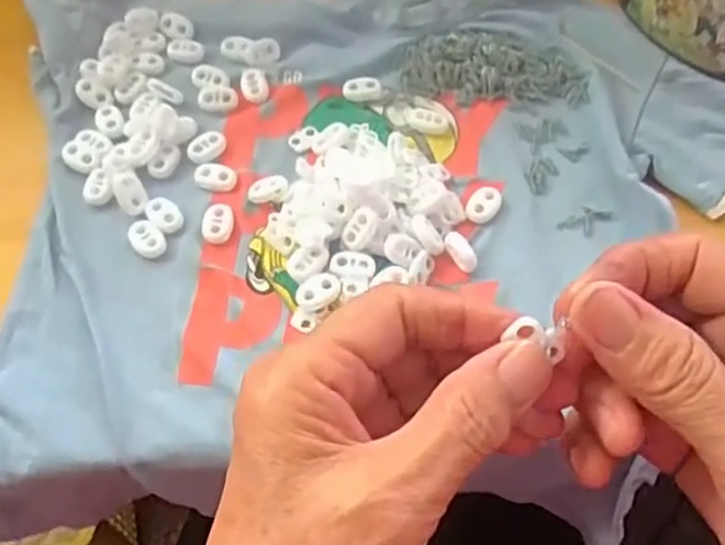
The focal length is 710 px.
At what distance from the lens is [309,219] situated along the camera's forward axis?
0.361 metres

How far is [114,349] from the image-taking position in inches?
13.03

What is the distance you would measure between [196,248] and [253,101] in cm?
10.0

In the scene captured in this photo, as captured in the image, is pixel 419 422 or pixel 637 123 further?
pixel 637 123

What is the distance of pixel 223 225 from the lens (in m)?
0.365

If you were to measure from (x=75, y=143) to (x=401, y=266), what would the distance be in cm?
19.3

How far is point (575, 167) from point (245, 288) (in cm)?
18.9

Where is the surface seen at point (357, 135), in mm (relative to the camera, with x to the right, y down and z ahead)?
(-3, -75, 392)

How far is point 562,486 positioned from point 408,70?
9.78 inches

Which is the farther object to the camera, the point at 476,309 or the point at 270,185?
the point at 270,185

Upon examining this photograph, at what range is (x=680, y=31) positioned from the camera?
41.4cm

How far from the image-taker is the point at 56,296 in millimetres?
349

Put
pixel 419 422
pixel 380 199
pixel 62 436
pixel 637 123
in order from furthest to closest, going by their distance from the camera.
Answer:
pixel 637 123 → pixel 380 199 → pixel 62 436 → pixel 419 422

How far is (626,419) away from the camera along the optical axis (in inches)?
8.06

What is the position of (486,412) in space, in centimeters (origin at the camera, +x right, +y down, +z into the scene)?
(3.3, 3.7, 18.9)

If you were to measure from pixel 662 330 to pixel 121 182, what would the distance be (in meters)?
0.280

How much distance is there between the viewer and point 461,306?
0.209 meters

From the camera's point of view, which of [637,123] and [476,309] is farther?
[637,123]

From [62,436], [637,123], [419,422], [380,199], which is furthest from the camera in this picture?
[637,123]

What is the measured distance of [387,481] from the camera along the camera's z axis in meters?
0.175

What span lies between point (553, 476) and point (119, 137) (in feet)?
0.984

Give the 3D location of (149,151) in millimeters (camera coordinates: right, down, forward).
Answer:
(-115, -65, 384)

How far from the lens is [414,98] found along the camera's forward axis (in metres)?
0.412
